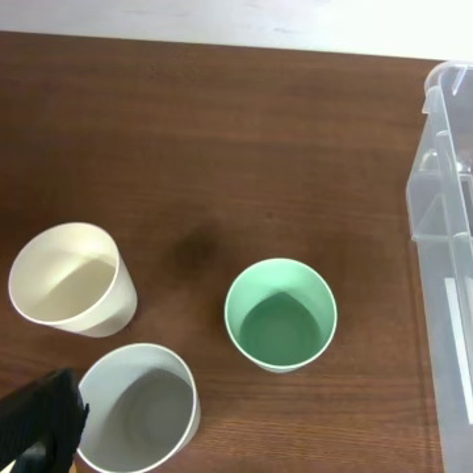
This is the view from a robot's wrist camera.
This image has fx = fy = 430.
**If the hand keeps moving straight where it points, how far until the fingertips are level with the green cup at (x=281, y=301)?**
about 22.9 centimeters

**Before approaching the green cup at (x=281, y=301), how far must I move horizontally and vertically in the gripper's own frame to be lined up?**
left: 0.6 centimeters, down: 13.4 centimeters

